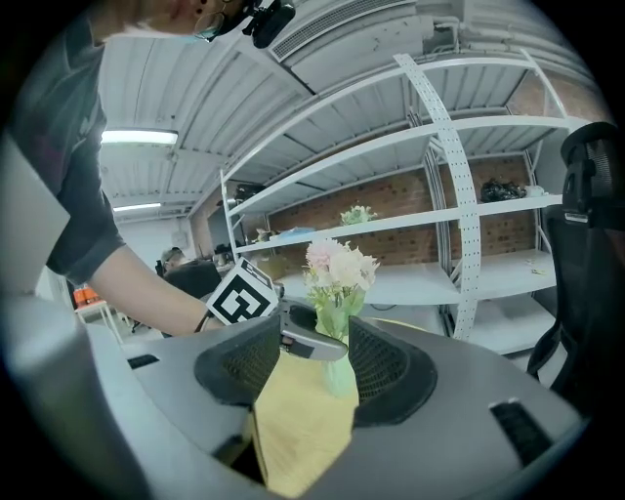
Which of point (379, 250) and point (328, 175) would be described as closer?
point (328, 175)

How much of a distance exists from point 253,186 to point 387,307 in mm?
1769

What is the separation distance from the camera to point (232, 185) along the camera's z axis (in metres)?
1.67

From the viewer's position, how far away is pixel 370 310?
4.251ft

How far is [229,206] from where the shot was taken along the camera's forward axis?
5.314ft

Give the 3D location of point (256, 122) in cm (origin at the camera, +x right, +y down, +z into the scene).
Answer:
(-85.8, -188.8, 175.2)

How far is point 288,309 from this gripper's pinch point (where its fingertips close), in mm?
123

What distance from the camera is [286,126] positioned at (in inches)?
34.75

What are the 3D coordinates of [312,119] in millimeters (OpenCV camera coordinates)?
(-9, -929, 874)

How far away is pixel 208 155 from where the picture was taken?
210.5 cm

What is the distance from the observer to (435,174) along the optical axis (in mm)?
904

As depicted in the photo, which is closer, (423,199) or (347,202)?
(423,199)

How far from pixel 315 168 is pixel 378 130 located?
2.706 feet

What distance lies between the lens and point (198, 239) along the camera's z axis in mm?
4059

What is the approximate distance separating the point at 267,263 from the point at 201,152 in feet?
7.83

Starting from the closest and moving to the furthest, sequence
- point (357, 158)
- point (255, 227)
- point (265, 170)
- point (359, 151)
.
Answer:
point (359, 151)
point (357, 158)
point (265, 170)
point (255, 227)

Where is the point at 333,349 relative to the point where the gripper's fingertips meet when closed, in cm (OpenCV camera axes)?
(3.3, 7.7, 6.0)

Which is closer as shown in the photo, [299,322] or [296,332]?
[296,332]

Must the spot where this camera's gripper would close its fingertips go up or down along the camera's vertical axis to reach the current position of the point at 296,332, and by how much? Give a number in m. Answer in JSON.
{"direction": "down", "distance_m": 0.054}

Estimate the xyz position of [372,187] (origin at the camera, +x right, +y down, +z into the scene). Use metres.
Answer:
(0.550, -0.554, 1.264)

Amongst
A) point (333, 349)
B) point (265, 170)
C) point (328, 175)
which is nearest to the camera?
point (333, 349)

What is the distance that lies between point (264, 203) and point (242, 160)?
0.47m

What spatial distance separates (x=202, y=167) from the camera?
2467 millimetres

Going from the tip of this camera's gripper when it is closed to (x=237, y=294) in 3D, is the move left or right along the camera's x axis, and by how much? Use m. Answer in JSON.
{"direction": "left", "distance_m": 0.071}

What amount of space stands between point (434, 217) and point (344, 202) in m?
0.96

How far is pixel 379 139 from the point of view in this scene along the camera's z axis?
0.61 m

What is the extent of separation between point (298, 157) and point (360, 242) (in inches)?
43.66
